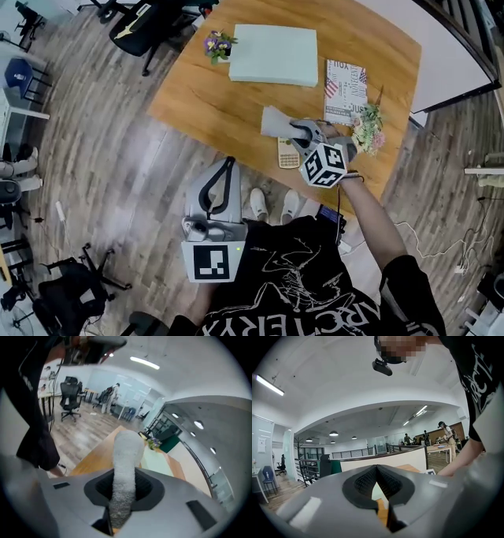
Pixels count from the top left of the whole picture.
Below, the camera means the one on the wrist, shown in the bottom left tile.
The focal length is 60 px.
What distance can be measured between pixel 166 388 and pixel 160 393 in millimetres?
442

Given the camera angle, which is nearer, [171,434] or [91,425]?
[171,434]

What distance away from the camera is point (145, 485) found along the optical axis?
0.066m

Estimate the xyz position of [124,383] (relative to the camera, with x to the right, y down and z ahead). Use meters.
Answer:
(-0.110, -3.137, 2.778)

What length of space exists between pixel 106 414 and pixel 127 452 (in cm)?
304.0

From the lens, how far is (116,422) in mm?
2653

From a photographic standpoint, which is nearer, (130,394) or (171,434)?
(171,434)

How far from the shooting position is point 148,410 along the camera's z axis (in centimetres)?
489.7

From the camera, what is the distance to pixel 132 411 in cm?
317.1

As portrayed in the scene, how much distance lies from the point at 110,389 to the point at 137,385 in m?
1.616

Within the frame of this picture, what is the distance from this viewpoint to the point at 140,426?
153.75 inches

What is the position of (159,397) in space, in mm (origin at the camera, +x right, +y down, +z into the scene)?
(2435, -2933, 3557)

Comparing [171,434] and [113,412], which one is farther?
[113,412]

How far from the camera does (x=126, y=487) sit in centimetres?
7.2

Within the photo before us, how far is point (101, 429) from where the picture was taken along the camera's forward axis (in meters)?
1.736

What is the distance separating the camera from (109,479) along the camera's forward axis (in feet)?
0.256

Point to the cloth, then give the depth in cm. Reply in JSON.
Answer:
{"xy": [124, 462], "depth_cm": 9.5}

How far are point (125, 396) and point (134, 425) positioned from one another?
72.72 inches
